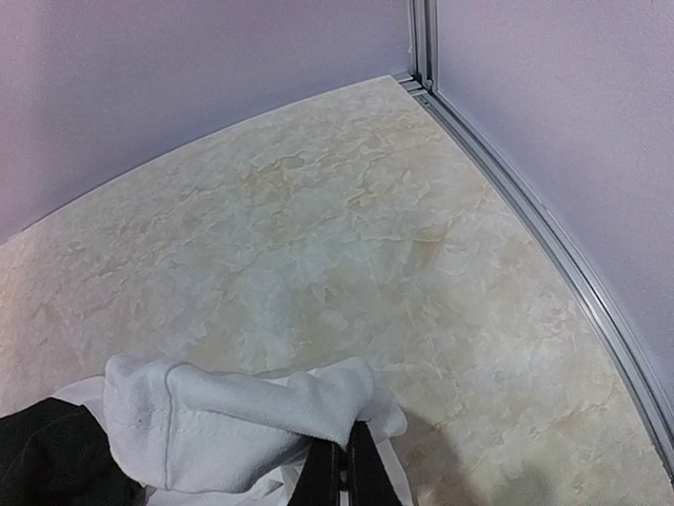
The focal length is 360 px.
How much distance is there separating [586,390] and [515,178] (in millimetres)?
257

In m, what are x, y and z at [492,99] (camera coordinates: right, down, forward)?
(0.195, -0.192, 0.400)

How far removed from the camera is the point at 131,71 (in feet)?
1.260

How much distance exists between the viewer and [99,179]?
486 millimetres

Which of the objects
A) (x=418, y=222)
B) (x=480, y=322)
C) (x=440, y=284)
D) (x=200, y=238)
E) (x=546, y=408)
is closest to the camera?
(x=546, y=408)

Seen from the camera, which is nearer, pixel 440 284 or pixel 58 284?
pixel 440 284

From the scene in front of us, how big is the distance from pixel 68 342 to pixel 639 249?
1.941 feet

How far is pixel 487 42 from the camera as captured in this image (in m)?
0.353

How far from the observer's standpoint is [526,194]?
37.6 centimetres

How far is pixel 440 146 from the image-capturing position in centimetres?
39.3

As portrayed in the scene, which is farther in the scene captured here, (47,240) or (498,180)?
(47,240)

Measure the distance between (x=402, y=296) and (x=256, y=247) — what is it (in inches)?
5.97

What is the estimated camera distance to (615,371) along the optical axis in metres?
0.221

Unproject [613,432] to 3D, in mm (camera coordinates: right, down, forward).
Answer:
(212, 139, 195)

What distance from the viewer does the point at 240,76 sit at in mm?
450

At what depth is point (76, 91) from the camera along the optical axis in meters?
0.369

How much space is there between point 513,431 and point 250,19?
1.718ft
